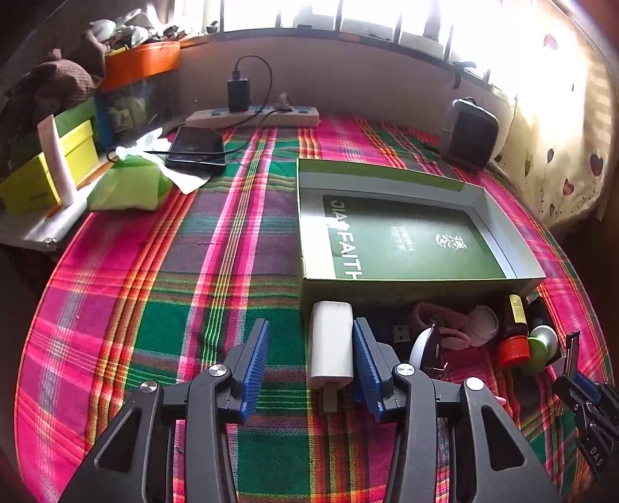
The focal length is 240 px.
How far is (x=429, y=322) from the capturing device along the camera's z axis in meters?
0.134

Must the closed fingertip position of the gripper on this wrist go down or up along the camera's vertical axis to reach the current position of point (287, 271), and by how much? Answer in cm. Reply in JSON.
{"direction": "up", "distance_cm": 2.9}

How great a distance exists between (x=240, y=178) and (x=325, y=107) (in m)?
0.384

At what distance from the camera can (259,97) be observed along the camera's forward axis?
464 mm

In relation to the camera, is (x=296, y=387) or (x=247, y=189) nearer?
(x=296, y=387)

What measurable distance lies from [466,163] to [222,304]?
475 mm

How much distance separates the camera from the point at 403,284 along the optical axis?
0.416 feet

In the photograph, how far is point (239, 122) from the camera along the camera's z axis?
357 millimetres

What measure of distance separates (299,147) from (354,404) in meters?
0.309

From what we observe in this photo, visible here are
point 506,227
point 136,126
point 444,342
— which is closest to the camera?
point 444,342

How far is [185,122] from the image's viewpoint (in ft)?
1.152

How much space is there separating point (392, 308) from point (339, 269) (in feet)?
0.158

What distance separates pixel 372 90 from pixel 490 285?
0.527 m

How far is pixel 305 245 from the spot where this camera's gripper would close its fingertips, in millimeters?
73

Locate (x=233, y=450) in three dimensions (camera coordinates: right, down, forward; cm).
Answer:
(-3.9, 9.7, 9.1)

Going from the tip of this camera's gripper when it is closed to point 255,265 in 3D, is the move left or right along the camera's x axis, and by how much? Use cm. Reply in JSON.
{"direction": "left", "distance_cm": 3.8}

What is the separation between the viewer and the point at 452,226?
0.227 meters

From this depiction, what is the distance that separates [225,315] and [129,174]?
169 mm

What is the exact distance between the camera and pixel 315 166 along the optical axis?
22.0 centimetres

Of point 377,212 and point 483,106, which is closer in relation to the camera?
point 377,212

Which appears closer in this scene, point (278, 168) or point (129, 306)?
point (129, 306)

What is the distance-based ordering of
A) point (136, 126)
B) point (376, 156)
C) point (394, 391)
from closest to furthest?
point (394, 391), point (376, 156), point (136, 126)

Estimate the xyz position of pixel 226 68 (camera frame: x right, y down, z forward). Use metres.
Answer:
(-0.197, -0.465, 0.403)

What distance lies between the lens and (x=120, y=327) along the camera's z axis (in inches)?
4.89

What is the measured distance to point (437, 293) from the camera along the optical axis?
0.137m

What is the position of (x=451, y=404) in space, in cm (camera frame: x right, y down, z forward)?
(4.9, 4.9, 6.1)

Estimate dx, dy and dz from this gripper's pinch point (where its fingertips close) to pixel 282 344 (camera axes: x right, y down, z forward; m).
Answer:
(-0.015, 0.013, 0.004)
